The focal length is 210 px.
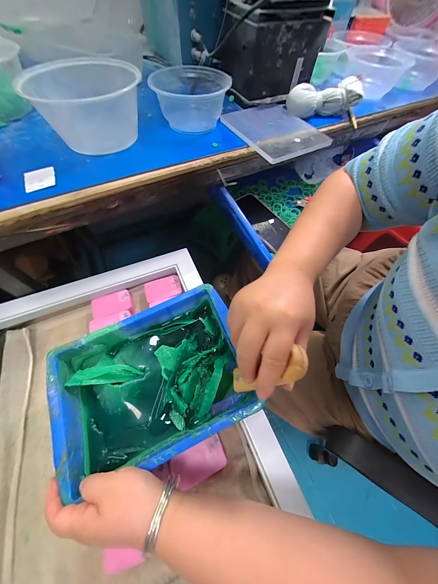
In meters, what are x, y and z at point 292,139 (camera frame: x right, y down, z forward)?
(0.130, -0.271, 0.375)

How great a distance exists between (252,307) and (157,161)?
13.61 inches

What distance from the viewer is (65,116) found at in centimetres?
29.1

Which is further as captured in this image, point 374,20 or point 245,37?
point 374,20

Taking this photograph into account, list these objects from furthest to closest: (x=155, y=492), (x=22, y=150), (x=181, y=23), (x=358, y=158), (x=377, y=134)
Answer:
(x=377, y=134), (x=181, y=23), (x=22, y=150), (x=358, y=158), (x=155, y=492)

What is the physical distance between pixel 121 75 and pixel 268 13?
0.26 m

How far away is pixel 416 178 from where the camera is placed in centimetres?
21.2

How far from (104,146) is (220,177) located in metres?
0.20

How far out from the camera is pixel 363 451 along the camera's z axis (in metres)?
0.31

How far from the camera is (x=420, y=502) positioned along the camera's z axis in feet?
0.89

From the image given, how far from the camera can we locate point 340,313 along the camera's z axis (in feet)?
1.30

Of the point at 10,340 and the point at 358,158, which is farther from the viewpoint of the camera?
the point at 10,340

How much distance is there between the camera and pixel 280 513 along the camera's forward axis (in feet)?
0.67

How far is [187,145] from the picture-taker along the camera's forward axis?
0.38 metres

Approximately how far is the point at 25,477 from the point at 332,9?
0.92 meters

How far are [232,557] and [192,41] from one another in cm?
77.5

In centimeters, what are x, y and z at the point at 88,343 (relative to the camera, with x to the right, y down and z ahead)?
(-17.8, 7.0, 28.7)

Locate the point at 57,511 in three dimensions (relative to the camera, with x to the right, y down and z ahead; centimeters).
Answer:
(-16.0, 21.8, 20.8)

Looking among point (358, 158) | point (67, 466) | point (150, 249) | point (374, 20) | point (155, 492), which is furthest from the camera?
point (150, 249)

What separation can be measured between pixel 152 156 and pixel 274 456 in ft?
1.67

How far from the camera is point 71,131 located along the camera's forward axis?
31.3cm

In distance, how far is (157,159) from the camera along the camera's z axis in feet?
1.24

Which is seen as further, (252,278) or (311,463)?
(311,463)
